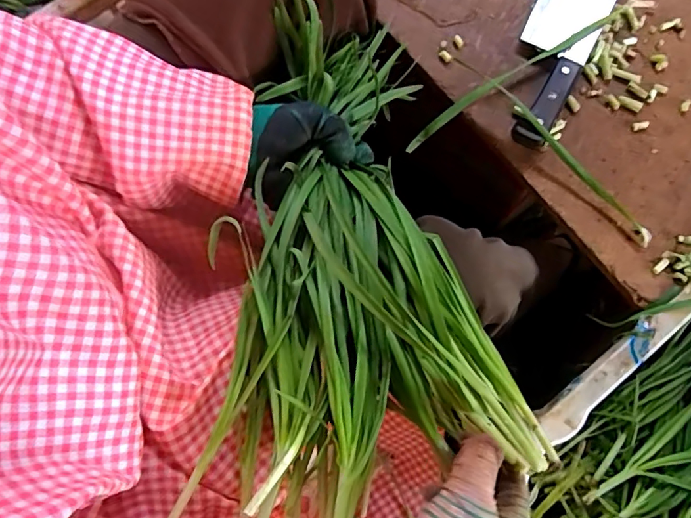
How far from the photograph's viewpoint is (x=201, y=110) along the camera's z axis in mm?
377

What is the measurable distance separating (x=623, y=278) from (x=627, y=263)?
1.4 cm

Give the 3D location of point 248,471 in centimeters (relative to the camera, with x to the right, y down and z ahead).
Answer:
(-6.9, 15.5, 35.9)

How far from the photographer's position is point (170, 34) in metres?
0.412

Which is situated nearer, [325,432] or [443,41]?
[325,432]

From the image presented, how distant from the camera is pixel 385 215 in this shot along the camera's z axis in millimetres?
368

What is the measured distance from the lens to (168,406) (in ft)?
1.161

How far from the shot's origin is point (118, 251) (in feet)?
1.206

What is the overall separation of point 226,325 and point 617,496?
41.0 centimetres

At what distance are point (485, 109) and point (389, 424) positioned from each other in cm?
31.7

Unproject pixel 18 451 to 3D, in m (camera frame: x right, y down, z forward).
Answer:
(-0.161, 0.096, 0.259)

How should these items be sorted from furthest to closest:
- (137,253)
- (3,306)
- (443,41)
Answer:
(443,41)
(137,253)
(3,306)

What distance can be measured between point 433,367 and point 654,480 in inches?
11.94

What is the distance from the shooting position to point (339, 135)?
0.410 meters

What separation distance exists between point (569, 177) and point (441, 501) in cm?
31.6

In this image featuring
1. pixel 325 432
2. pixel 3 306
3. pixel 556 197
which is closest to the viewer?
pixel 3 306

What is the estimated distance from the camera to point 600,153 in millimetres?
448

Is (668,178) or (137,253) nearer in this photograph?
(137,253)

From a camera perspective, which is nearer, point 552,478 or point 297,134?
point 297,134

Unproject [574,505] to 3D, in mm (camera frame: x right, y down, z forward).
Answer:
(230, 247, 462)

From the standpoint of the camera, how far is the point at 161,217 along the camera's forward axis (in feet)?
1.425

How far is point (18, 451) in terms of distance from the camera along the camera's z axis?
0.259 metres
